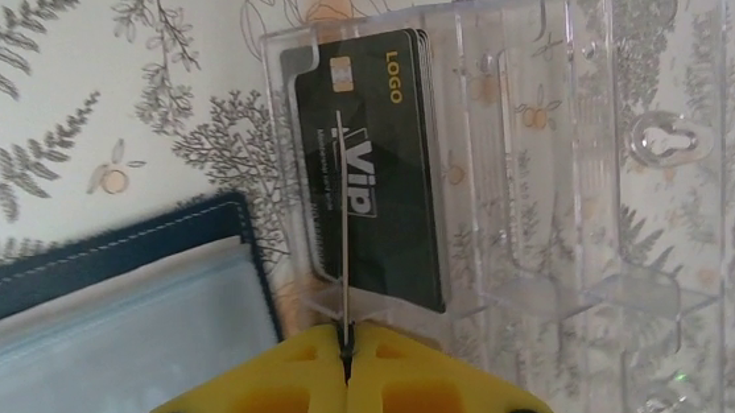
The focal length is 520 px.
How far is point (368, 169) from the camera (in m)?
0.167
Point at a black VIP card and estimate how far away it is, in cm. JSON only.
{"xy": [368, 78], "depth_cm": 15.8}
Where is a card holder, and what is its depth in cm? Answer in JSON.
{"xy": [42, 392], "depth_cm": 14.7}
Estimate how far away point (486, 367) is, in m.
0.251
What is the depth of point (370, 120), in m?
0.162
